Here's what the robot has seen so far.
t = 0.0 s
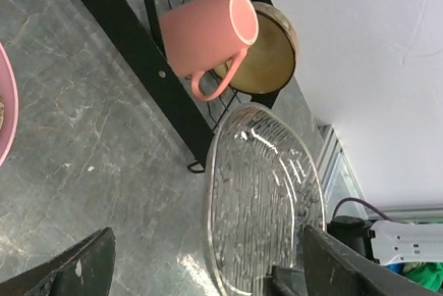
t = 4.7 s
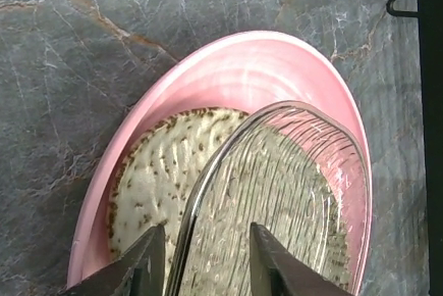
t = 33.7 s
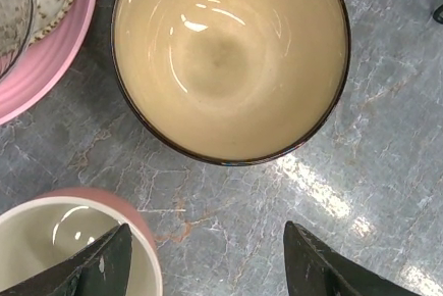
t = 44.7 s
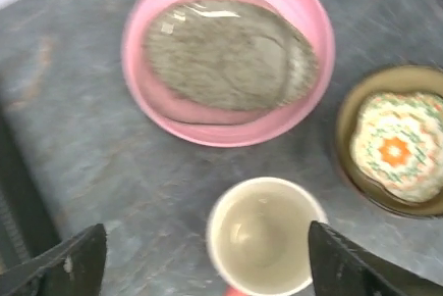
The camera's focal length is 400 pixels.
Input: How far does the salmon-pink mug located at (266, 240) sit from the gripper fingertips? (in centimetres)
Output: 17.5 centimetres, roughly.
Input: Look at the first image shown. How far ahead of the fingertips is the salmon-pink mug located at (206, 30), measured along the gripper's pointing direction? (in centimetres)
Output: Close to 32.8 centimetres.
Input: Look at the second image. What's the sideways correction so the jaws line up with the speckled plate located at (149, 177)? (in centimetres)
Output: 2.2 centimetres to the left, roughly.
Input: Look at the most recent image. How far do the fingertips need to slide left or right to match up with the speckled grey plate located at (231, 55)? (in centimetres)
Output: 2.2 centimetres to the right to line up with the speckled grey plate located at (231, 55).
